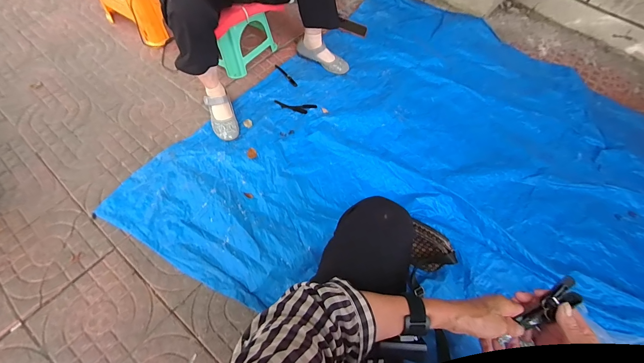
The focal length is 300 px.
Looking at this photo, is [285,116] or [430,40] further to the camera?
[430,40]

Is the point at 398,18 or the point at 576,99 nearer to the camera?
the point at 576,99

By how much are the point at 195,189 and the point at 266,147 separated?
0.864ft

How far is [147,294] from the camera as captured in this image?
0.784 metres

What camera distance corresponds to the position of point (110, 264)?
80.7cm

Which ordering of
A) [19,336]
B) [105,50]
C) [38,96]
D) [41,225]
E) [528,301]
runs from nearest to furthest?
[528,301], [19,336], [41,225], [38,96], [105,50]

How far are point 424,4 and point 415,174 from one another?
0.935 metres

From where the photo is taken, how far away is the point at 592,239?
911mm

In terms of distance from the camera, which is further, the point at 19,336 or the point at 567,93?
the point at 567,93

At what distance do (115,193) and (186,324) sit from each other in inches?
17.74

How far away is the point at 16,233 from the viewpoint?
0.834m

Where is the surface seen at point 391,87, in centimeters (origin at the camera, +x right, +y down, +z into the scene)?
(28.1, -37.9, 120.0)

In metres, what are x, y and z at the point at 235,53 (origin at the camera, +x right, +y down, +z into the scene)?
(-0.315, -0.462, 1.082)

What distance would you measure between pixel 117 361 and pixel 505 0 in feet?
6.471

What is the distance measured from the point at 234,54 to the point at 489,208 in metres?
1.029

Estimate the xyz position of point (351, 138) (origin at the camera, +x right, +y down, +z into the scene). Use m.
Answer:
(0.106, -0.157, 1.081)

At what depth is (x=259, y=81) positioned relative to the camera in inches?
44.93

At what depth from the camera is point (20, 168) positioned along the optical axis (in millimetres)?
945

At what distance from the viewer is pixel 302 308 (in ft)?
1.159

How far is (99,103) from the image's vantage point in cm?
108.3

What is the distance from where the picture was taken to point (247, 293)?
80.8 cm

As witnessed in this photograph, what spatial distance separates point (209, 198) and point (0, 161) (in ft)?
2.287

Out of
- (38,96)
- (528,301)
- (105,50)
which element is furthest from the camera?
(105,50)
